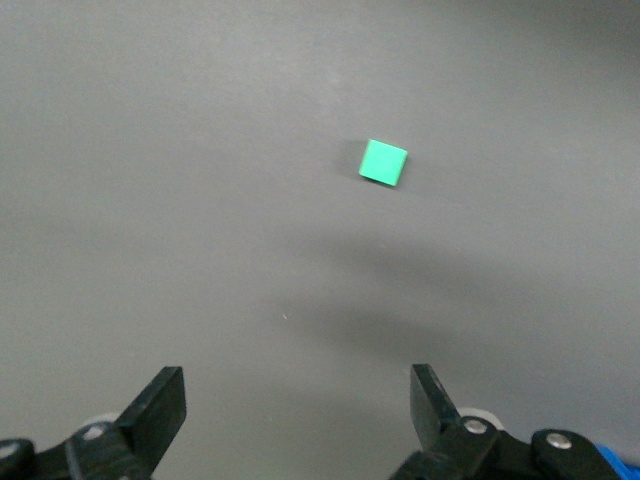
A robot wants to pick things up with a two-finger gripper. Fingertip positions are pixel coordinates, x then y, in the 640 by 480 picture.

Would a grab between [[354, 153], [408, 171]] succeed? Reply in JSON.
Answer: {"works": true}

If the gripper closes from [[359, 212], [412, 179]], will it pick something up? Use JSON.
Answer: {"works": false, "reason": "slips"}

